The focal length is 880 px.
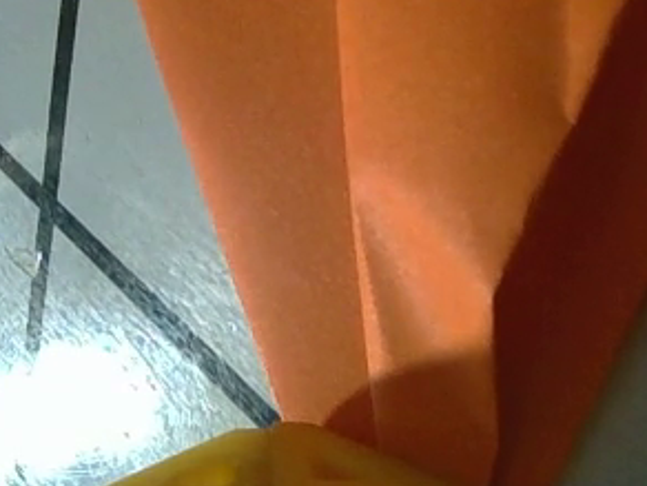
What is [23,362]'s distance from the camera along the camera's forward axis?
0.142 m

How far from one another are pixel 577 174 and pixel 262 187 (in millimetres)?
34

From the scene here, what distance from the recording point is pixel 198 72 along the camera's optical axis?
90 mm

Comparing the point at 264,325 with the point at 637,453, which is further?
the point at 264,325

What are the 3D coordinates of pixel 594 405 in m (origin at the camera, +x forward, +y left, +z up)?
(0.072, -0.021, -0.012)

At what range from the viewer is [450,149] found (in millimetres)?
71

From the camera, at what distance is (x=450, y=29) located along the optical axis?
68 mm

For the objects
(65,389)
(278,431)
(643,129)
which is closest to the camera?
(643,129)

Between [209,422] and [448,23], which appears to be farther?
[209,422]

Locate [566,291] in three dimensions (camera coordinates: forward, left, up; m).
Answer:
(0.070, -0.019, -0.004)

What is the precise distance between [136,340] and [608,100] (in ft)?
0.242

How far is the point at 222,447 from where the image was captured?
86mm

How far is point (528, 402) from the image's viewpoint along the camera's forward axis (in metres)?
0.075

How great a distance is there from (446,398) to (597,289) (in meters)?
0.018

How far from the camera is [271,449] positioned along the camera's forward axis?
0.280ft

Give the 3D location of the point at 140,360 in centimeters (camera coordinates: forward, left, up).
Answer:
(11.7, 2.4, -1.5)

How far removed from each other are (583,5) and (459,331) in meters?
0.029

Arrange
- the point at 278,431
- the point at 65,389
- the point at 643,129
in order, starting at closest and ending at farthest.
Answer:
the point at 643,129
the point at 278,431
the point at 65,389

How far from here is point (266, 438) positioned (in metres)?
0.088

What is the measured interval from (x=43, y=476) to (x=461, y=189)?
105mm

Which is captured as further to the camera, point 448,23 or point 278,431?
point 278,431

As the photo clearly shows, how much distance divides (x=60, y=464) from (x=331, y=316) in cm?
7.4

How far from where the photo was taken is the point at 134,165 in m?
0.106
